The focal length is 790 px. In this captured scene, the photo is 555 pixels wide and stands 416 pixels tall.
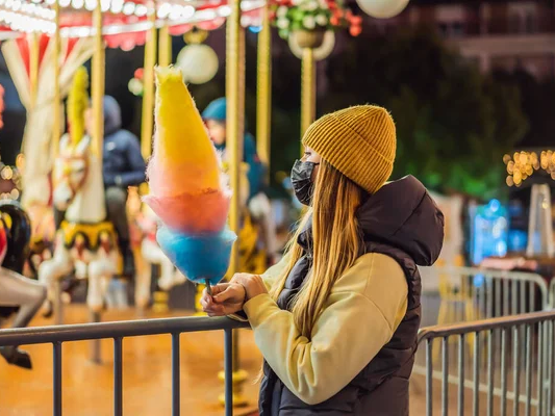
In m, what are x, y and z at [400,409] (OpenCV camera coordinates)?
(0.34, 0.56, 2.20)

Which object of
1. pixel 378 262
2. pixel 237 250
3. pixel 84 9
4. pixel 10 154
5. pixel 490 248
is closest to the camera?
pixel 378 262

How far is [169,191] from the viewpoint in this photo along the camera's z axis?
2113 millimetres

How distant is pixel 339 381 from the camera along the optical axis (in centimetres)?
203

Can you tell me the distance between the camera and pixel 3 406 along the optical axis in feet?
16.9

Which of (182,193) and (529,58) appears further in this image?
(529,58)

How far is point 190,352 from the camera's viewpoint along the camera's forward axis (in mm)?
7170

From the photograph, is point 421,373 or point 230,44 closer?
point 230,44

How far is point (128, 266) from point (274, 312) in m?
6.50

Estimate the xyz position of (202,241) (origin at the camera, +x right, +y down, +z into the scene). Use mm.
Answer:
(-205, 93, 2159)

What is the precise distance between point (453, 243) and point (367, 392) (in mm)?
13899

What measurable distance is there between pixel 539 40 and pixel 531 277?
26.0m

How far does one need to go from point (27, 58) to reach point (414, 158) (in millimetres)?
14492

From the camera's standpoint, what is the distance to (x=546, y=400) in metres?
5.53

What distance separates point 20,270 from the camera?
17.0 ft

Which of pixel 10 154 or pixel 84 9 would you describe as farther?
pixel 10 154

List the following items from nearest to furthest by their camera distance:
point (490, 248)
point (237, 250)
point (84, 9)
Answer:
point (237, 250) → point (84, 9) → point (490, 248)

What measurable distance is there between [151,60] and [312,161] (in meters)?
6.81

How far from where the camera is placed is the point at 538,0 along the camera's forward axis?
3078cm

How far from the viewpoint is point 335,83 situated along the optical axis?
984 inches

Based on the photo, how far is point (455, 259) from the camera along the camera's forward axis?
15.7 meters

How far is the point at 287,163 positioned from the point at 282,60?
322cm

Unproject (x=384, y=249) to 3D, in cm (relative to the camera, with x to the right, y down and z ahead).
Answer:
(29, 11, 213)
